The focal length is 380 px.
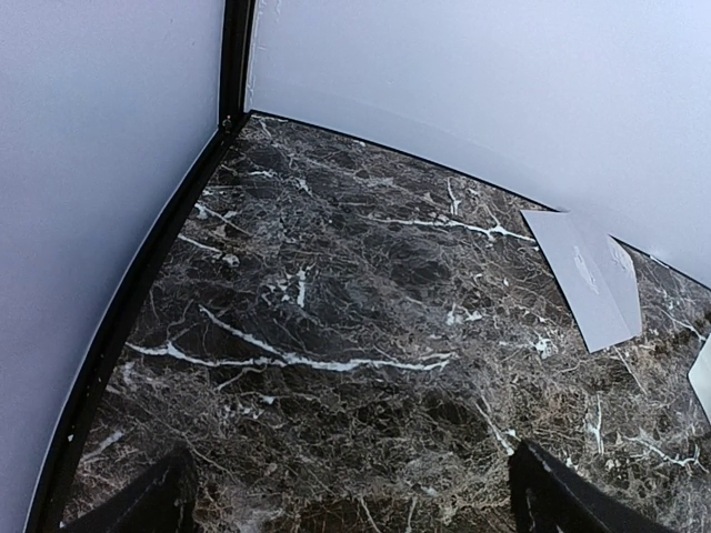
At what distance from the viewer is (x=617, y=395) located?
1.178ft

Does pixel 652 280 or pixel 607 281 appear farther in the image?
pixel 652 280

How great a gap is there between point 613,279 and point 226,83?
0.60 meters

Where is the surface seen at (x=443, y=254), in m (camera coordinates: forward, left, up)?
(0.413, -0.108, 0.015)

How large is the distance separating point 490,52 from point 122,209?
17.47 inches

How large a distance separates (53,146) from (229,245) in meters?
0.19

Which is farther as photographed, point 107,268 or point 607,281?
point 607,281

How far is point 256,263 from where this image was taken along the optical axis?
1.145 feet

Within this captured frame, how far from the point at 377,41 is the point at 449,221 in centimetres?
24.0

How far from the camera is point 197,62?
0.36 metres

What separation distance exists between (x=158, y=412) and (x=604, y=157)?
63.0cm

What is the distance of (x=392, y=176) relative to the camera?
0.47 metres

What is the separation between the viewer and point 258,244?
1.188 ft

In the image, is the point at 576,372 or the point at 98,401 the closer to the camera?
the point at 98,401

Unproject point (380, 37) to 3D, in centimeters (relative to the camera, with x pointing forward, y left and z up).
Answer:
(40.5, -4.2, 28.1)

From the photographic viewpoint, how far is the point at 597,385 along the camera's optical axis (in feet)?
1.18

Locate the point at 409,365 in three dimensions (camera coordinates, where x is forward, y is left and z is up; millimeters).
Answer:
(327, -56, -86)

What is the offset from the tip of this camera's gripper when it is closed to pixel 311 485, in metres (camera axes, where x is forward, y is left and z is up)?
(0.158, 0.028, -0.107)

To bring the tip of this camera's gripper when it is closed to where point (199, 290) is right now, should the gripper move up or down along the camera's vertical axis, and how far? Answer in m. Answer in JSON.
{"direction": "up", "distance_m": 0.034}

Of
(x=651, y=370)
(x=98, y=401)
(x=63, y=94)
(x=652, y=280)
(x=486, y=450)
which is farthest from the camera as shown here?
(x=652, y=280)

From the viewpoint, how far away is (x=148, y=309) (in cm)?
29.7

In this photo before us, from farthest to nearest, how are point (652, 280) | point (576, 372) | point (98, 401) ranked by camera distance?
point (652, 280)
point (576, 372)
point (98, 401)

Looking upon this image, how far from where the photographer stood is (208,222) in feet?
1.19

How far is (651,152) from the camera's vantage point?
0.43m

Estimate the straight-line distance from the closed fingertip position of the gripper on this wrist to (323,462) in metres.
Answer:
0.20

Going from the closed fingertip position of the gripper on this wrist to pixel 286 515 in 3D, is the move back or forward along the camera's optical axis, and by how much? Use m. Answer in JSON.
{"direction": "back", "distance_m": 0.029}

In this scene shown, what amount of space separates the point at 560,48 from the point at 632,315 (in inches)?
14.85
